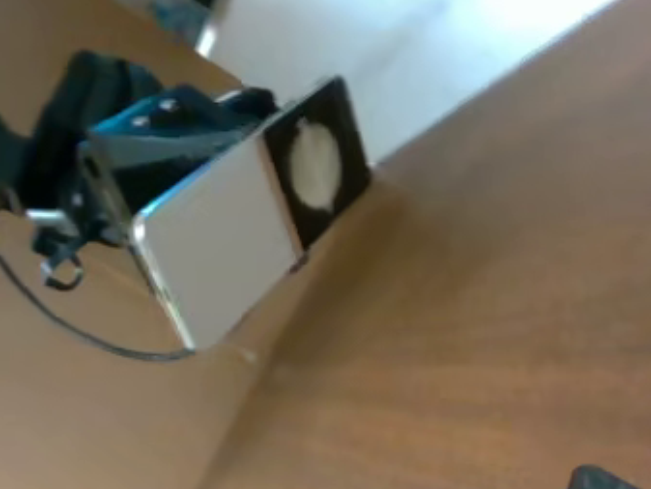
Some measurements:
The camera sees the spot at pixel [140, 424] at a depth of 93.0cm.
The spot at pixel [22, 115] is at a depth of 96.2cm.
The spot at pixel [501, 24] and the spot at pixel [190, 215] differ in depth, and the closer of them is the spot at pixel [190, 215].
